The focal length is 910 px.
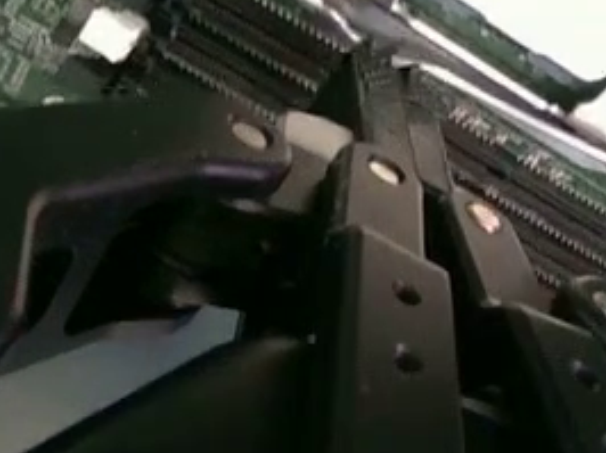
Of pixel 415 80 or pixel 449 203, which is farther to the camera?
pixel 415 80

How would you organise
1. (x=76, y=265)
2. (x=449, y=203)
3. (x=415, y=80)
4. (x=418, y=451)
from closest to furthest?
(x=418, y=451), (x=76, y=265), (x=449, y=203), (x=415, y=80)

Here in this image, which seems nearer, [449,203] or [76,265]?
[76,265]

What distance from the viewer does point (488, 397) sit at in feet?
0.324

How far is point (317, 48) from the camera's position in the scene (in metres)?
0.168

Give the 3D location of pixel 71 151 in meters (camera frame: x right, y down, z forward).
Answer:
(-0.023, -0.008, 0.091)

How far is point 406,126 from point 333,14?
3.4 cm

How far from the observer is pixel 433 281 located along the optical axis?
98 millimetres

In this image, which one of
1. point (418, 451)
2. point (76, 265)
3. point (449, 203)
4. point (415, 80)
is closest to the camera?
point (418, 451)

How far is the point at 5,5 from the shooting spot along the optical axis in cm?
16.8

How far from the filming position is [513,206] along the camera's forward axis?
0.185 metres

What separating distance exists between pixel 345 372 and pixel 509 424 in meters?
0.024

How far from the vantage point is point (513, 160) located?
179mm

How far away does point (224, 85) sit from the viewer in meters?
0.172

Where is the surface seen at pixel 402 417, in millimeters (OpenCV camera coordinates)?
(8, 16, 76)

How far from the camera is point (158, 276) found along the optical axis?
108 millimetres

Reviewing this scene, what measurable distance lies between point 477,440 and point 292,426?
0.021 meters

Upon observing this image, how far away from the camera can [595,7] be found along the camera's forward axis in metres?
0.152

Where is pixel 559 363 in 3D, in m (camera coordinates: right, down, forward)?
(0.026, 0.014, 0.094)

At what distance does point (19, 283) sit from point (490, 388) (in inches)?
2.05

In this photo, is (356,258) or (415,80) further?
(415,80)

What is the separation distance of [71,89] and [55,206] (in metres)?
0.079

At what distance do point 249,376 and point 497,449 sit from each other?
0.026 m
